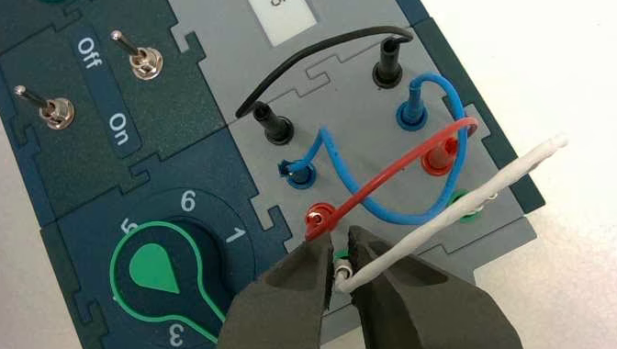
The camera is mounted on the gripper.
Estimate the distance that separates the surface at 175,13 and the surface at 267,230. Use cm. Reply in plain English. Best guess: 12.3 centimetres.
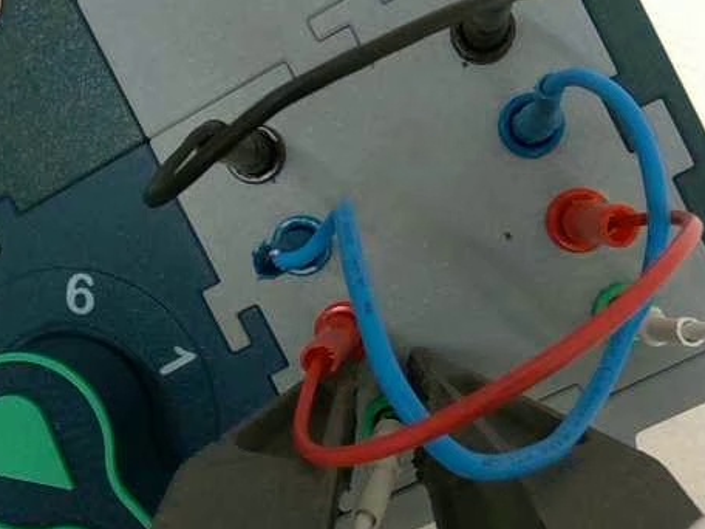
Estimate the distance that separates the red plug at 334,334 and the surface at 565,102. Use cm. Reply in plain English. Best guess: 7.1 centimetres.
